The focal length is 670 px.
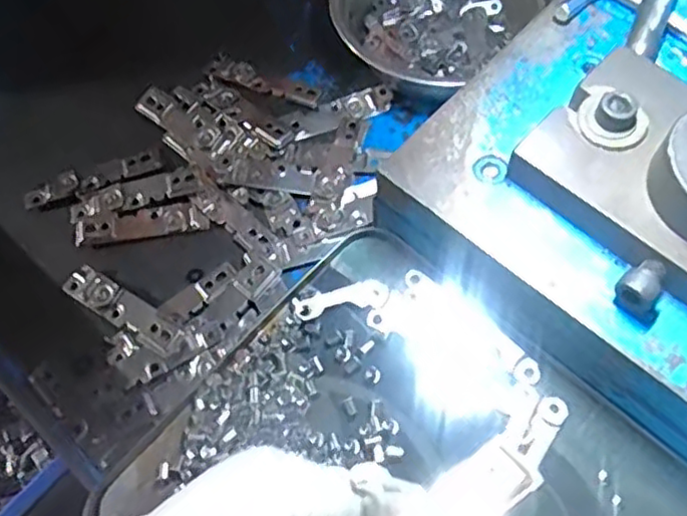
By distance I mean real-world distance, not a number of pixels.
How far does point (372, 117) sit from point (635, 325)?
22.9cm

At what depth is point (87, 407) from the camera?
362mm

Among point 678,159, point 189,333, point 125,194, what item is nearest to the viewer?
point 678,159

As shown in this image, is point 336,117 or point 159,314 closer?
point 159,314

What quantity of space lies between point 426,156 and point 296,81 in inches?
6.86

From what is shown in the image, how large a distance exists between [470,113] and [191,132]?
0.653 feet

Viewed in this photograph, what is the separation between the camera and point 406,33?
452 millimetres

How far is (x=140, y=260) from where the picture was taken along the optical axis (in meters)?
0.405

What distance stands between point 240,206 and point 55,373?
0.471ft

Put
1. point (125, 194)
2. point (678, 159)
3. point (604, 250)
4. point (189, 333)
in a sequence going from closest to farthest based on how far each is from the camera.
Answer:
1. point (678, 159)
2. point (604, 250)
3. point (189, 333)
4. point (125, 194)

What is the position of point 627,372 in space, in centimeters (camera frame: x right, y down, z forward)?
(11.7, 4.7, 27.5)

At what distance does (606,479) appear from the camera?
291mm

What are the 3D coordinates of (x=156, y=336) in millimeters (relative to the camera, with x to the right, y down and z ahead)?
(-104, 44, 370)

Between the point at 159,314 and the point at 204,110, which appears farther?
the point at 204,110

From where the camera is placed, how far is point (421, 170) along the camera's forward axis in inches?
12.11

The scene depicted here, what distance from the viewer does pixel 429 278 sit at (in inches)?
13.13

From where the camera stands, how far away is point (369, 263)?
33.8 cm

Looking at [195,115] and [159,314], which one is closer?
[159,314]

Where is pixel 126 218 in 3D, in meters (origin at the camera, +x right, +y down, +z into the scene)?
(-0.134, -0.024, 0.412)

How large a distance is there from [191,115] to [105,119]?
60 mm

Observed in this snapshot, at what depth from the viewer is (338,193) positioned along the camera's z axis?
40.8 cm

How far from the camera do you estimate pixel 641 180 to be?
274 millimetres

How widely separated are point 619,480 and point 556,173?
13.6 cm
